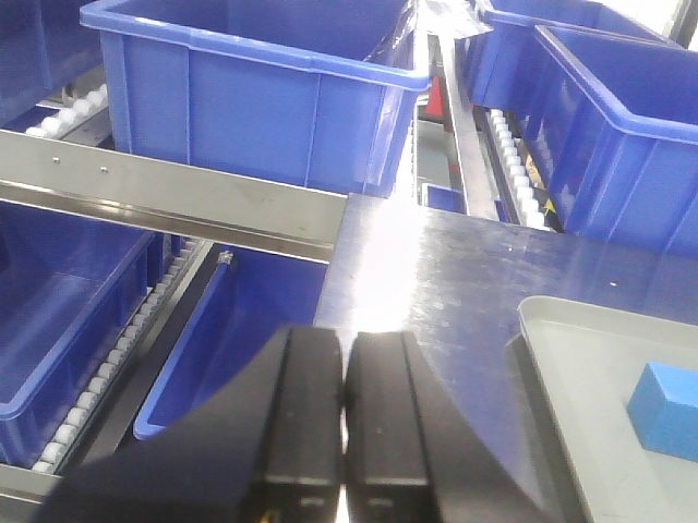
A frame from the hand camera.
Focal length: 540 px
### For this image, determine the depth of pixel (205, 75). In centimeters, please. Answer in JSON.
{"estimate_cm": 55.2}

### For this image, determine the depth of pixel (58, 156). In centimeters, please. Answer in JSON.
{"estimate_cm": 62.5}

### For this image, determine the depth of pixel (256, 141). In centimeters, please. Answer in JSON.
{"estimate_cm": 58.4}

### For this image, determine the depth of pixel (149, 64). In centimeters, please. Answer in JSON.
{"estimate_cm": 55.6}

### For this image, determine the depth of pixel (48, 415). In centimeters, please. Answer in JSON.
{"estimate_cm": 91.1}

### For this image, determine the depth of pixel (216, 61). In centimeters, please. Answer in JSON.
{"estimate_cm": 54.1}

